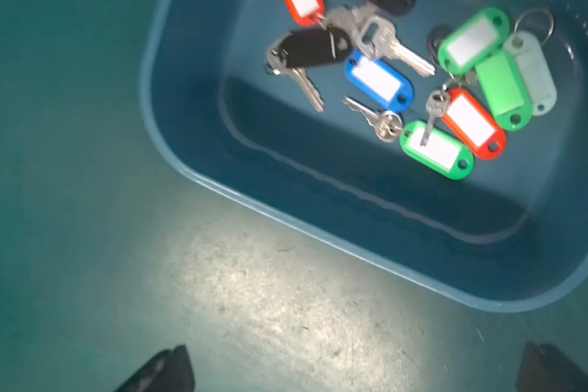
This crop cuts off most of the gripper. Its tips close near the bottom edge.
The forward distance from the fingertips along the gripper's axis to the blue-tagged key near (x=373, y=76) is eighteen centimetres.
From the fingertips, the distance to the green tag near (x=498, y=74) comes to twenty centimetres.
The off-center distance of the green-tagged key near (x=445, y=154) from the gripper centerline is six centimetres right.
